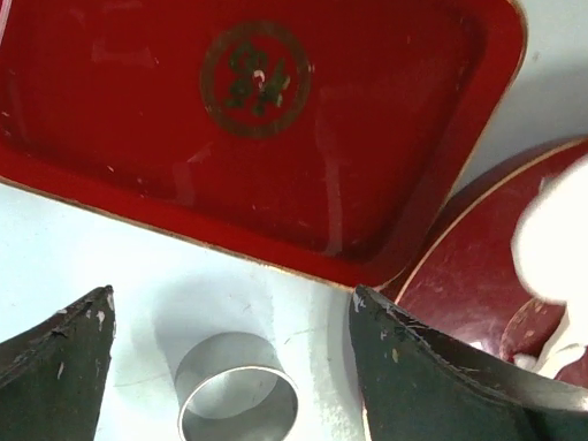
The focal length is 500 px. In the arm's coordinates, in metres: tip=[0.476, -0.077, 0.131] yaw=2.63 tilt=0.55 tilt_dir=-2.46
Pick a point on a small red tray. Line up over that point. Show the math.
Small red tray: pixel (237, 99)
Where the gripper would land: (183, 193)
Offset right in the picture ≈ 0.029 m
Offset up in the picture ≈ 0.046 m
Picture right, in the arm's axes = (cos(yaw), sin(yaw)) = (cos(2.63), sin(2.63)) = (-0.872, 0.490)
Picture up, in the arm's axes = (-sin(yaw), cos(yaw)) = (-0.490, -0.872)
Move = offset right * picture right + offset up * picture up = 0.029 * (-0.872, 0.490) + 0.046 * (-0.490, -0.872) = (-0.048, -0.026) m
New position = tip + move = (0.476, -0.077) + (-0.048, -0.026) = (0.428, -0.103) m
Distance to move = sqrt((-0.048)^2 + (-0.026)^2) = 0.055 m
Lined up to begin with (within 0.02 m)? 0.055 >= 0.02, so no
